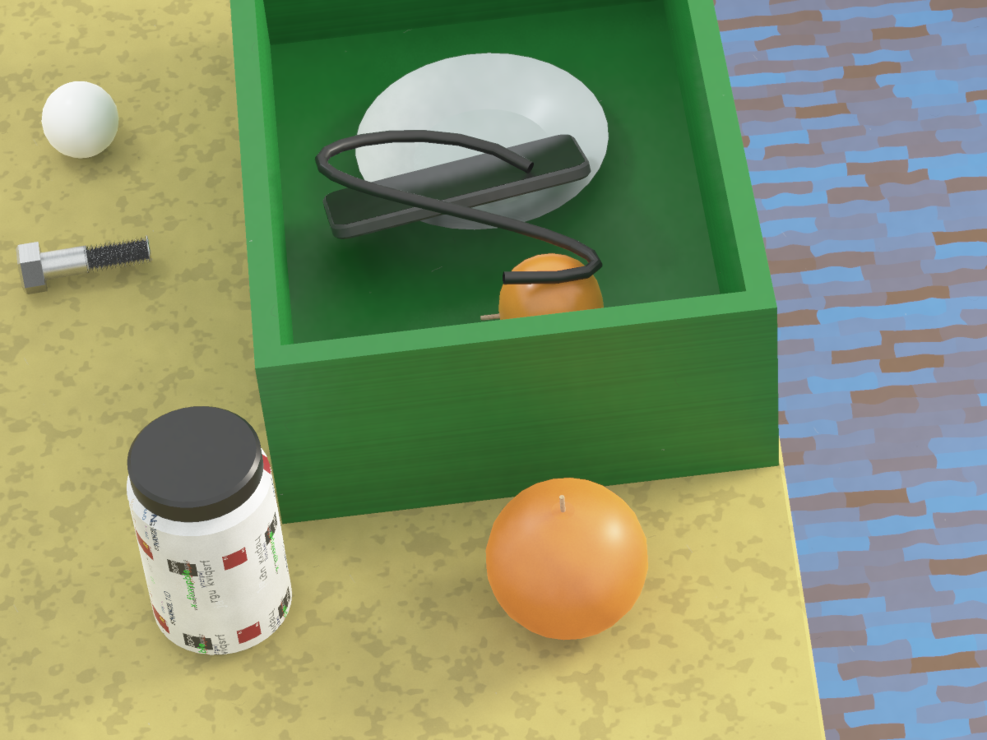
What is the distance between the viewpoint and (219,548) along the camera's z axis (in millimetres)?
1702

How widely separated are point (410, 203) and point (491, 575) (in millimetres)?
236

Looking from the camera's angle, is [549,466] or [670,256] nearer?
[549,466]

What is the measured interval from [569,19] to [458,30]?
2.58 inches

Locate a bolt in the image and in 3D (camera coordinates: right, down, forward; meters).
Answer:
(74,261), at (-0.231, -0.060, 1.939)

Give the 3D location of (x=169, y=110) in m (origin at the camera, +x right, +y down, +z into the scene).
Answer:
(-0.189, -0.151, 2.043)

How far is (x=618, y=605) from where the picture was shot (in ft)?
5.659

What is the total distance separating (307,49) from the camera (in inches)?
81.33

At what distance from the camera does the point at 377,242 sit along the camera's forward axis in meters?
1.954

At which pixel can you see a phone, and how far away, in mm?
(458, 186), 1910 mm

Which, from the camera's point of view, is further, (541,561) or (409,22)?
(409,22)

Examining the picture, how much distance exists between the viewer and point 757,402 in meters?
1.791

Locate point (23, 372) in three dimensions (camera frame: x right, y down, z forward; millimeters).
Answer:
(-255, 2, 1910)

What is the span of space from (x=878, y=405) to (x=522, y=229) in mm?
1022

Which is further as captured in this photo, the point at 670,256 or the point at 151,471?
the point at 670,256

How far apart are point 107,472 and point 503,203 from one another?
27.7 centimetres

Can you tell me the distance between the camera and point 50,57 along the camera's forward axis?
81.92 inches

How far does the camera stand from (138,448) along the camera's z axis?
1.707 m

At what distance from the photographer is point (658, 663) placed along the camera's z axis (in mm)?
1747
